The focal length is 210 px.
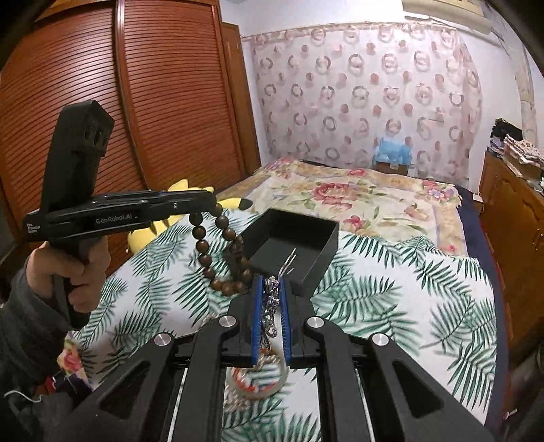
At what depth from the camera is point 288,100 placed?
6.260ft

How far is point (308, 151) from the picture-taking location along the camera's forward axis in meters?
2.142

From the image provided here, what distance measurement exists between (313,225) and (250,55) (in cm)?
243.5

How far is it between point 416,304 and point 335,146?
2028 mm

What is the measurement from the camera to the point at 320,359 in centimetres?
6.5

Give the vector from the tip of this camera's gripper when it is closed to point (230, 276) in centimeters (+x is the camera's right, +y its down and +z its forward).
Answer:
(-6.7, 4.0, 19.9)

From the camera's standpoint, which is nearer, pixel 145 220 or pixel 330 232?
pixel 145 220

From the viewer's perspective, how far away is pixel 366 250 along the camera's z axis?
32.3 cm

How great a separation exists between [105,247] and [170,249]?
0.274m

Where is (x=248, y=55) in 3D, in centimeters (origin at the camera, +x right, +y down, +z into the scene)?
(-25.1, -196.7, 174.6)

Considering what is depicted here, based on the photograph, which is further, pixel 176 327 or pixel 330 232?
pixel 330 232

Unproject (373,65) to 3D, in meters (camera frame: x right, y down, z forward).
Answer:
(0.922, -1.474, 1.278)

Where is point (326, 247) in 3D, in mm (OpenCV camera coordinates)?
(73, 24, 271)

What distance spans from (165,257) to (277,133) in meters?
2.175

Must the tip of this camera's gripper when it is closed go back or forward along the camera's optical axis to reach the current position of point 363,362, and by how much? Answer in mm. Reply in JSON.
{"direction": "back", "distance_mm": 66}

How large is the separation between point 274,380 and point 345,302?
13.6 centimetres

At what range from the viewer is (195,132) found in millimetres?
1059

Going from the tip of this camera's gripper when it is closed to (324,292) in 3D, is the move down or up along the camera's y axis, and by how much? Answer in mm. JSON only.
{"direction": "down", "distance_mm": 50}

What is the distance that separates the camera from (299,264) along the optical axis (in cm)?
32.2

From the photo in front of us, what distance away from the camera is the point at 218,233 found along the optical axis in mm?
436

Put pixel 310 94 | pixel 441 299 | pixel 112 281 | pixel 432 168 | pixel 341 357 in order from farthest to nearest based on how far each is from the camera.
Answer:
pixel 310 94, pixel 432 168, pixel 112 281, pixel 441 299, pixel 341 357

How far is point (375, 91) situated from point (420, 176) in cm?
90.7

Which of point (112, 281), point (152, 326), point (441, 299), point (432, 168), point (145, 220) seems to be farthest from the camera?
point (432, 168)

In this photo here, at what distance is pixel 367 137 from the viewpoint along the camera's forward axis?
172.7 centimetres

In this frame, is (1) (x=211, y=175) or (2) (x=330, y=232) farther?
(1) (x=211, y=175)

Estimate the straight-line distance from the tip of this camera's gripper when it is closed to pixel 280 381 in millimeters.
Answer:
135

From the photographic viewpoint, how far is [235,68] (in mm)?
1714
